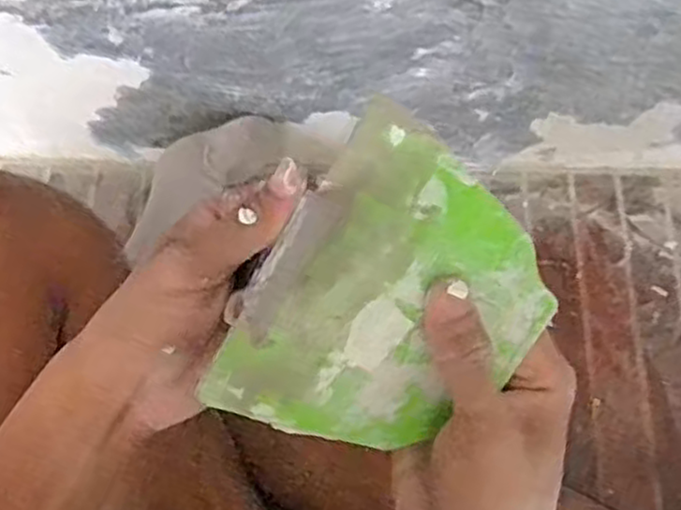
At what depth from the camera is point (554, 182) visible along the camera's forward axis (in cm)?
63.4

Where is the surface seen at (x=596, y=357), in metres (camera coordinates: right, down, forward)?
(0.196, 0.079, 0.568)

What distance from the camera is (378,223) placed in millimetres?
263

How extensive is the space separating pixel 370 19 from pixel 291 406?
262 mm

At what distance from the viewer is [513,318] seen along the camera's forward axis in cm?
28.3

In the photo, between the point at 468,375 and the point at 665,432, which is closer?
the point at 468,375

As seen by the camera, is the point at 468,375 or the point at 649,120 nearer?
the point at 468,375

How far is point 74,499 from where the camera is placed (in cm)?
30.3

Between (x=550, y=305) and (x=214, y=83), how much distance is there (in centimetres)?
31.2

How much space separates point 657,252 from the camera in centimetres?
61.5

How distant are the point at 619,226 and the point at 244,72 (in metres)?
0.338

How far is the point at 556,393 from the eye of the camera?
0.953 feet

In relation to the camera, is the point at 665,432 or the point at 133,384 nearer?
the point at 133,384

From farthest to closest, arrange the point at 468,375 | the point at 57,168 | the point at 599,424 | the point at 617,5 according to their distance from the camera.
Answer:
the point at 57,168
the point at 599,424
the point at 617,5
the point at 468,375

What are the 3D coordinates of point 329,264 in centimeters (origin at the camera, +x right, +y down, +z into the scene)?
(-0.4, 0.3, 26.4)

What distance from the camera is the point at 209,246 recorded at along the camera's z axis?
281 mm

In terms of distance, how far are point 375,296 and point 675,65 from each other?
34.5 cm

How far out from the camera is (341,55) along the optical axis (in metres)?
0.479

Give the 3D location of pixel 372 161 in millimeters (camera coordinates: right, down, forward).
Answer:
(11, -32, 257)

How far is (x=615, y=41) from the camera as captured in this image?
1.553ft

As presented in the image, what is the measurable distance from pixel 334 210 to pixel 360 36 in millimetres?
234

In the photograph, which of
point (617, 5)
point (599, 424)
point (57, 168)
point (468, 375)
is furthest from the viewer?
point (57, 168)

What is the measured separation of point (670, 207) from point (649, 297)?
0.279ft
